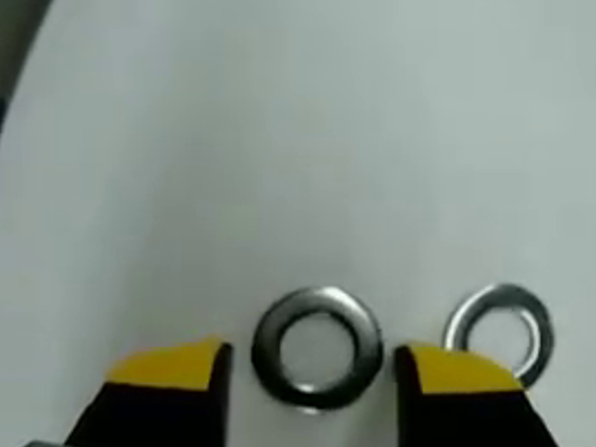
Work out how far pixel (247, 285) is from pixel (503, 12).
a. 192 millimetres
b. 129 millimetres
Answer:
b
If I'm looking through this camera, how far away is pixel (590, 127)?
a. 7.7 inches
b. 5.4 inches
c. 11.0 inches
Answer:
b
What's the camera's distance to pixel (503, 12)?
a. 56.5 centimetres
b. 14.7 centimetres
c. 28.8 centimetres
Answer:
b
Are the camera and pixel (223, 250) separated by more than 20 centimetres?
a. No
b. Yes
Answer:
a
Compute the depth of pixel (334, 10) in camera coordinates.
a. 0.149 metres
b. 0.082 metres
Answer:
a
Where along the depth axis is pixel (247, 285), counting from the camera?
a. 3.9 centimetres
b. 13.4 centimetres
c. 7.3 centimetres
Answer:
b
